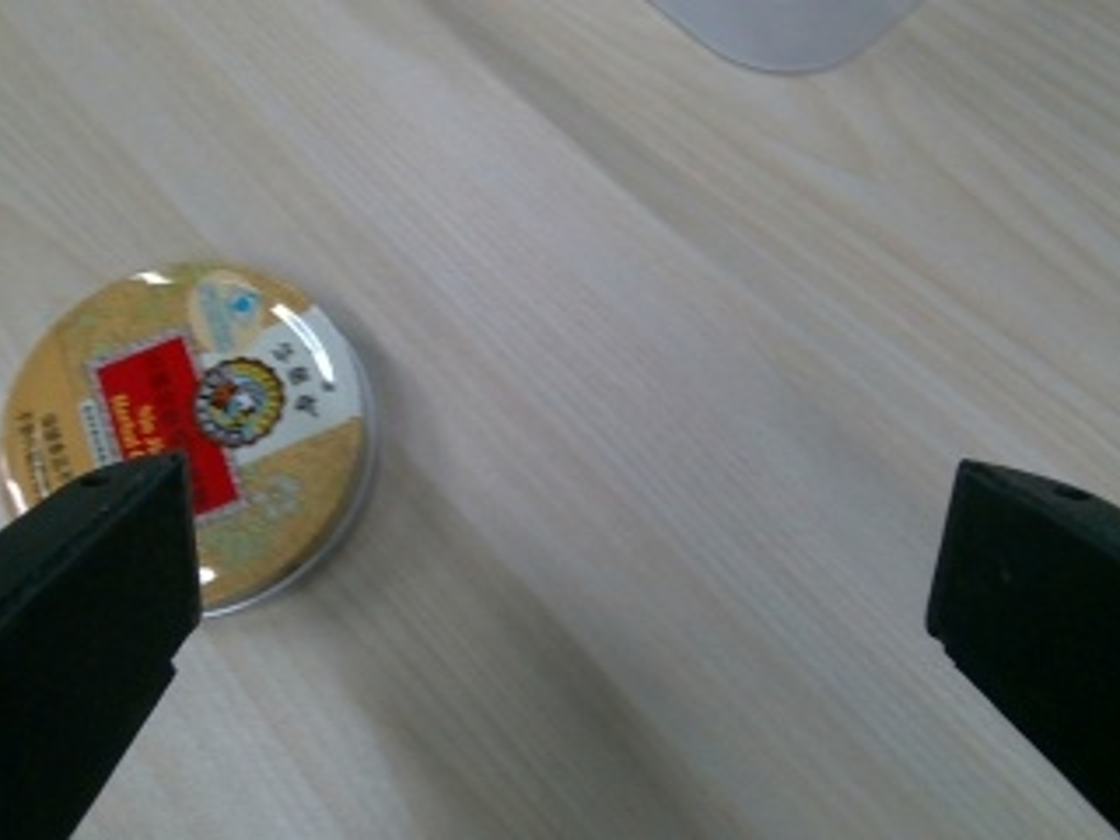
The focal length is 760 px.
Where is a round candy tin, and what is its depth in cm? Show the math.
Position in the image: (201, 365)
Edge pixels: (44, 342), (357, 507)
Size in pixels = √((357 − 44)² + (507 − 342)²) = 354 px
Actual size ≈ 6.9 cm
Depth = focal length × actual size / size in pixels = 760 × 6.9 / 354 = 14.8 cm
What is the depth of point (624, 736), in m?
0.148
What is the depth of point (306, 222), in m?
0.182
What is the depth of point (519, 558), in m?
0.158
